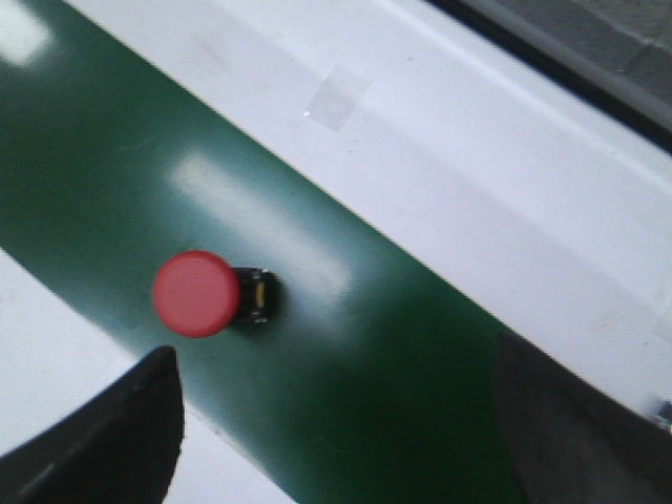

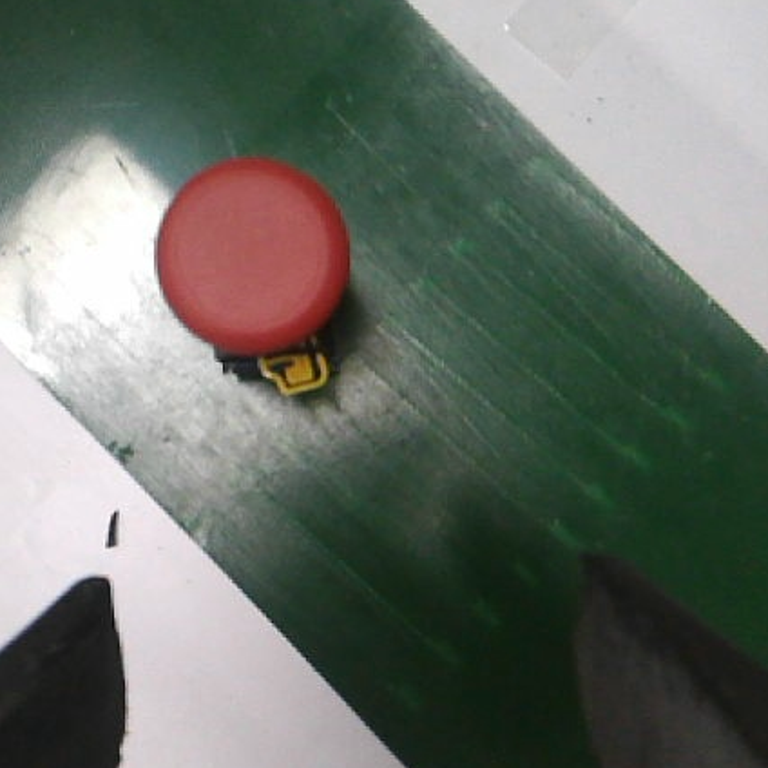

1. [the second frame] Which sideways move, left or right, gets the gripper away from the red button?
Right.
